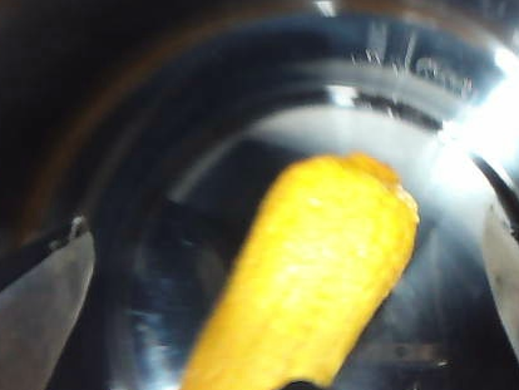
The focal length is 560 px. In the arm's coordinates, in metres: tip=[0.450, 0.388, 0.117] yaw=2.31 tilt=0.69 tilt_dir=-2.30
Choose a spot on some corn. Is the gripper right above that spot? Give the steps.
Corn: pixel (307, 279)
Where the gripper would land: (294, 239)
Offset right in the image ~ 0.003 m
Offset up in the image ~ -0.010 m
Image right, in the arm's axes = (cos(yaw), sin(yaw)) = (cos(2.31), sin(2.31)) = (-0.674, 0.739)
Image up, in the arm's axes = (-sin(yaw), cos(yaw)) = (-0.739, -0.674)
Move = offset right * image right + offset up * image up = 0.003 * (-0.674, 0.739) + (-0.010) * (-0.739, -0.674) = (0.005, 0.009) m
Goal = tip + move = (0.450, 0.388) + (0.005, 0.009) = (0.455, 0.397) m
Distance to move = sqrt(0.005**2 + 0.009**2) = 0.010 m
Lined up (within 0.02 m)? 0.010 < 0.02, so yes
